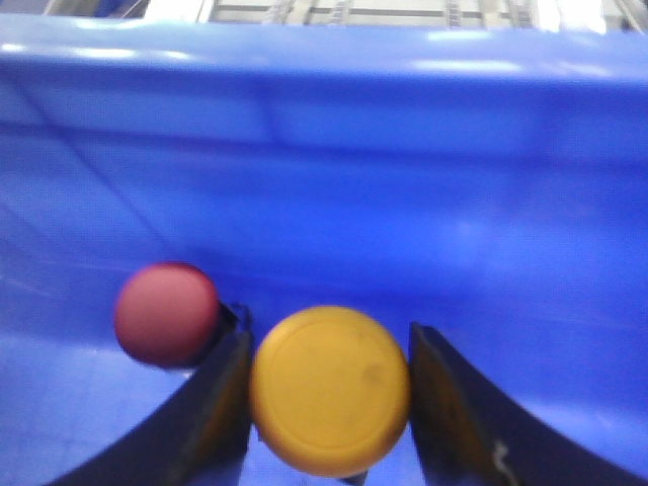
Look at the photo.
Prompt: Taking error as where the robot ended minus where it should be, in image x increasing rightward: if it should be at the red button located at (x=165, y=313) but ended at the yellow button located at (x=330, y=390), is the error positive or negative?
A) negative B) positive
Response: B)

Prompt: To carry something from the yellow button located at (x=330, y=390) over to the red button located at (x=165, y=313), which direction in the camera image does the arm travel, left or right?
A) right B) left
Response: B)

